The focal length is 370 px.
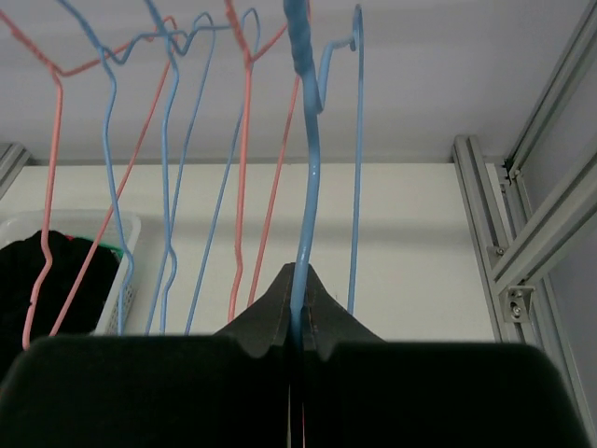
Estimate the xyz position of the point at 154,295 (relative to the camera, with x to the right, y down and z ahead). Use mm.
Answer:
(-249, 114, 621)

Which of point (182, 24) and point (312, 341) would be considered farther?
point (182, 24)

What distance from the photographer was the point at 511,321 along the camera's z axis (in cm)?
50.4

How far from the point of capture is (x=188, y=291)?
2.061 ft

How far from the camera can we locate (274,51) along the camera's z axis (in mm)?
588

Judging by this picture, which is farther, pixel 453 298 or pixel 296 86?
pixel 296 86

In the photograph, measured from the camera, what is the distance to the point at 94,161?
85.4 cm

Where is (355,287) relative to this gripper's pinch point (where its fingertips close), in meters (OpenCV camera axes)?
(0.094, 0.078, 0.448)

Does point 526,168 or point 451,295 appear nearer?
point 451,295

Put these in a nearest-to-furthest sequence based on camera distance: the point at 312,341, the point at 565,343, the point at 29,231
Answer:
the point at 312,341 → the point at 565,343 → the point at 29,231

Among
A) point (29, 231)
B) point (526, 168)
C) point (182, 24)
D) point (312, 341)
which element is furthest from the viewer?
point (526, 168)

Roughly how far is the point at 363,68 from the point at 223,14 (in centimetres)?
23.2

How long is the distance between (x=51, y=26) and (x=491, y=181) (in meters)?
0.81

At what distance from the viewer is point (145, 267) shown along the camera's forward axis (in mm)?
665

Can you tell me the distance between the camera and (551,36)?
1.720ft

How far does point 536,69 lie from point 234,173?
56.5 cm

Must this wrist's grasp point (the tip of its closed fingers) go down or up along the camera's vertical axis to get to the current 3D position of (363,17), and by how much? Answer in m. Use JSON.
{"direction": "up", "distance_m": 0.327}

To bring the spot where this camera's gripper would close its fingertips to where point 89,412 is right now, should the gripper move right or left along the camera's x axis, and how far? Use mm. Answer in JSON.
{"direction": "left", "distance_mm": 16}

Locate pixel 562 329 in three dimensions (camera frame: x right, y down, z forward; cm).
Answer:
(38.8, 14.9, 53.1)

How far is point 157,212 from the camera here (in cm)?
73.3

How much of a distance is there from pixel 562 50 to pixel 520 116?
0.407ft

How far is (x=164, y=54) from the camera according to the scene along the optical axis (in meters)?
0.61

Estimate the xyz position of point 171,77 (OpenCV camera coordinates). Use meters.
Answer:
(-0.230, -0.270, 0.648)

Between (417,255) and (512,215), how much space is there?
20.8 cm

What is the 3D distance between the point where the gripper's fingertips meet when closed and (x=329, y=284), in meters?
0.46

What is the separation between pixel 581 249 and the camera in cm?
49.7

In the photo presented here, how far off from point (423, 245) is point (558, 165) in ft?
0.83
